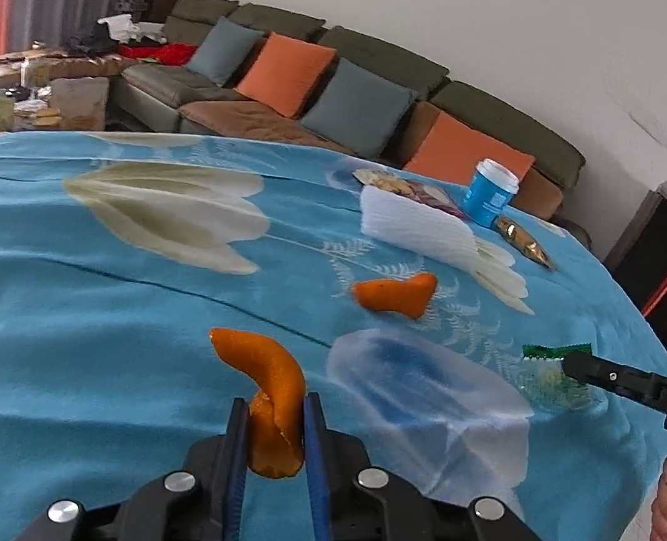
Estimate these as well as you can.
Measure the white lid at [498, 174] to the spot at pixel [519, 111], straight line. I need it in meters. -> 1.156 m
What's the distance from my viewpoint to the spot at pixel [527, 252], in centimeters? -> 41.9 cm
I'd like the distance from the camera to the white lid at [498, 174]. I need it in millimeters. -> 411 mm
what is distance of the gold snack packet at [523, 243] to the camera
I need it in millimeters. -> 424 mm
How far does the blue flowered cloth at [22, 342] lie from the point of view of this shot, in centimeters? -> 11.8 cm
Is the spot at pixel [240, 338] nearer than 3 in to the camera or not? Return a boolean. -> False
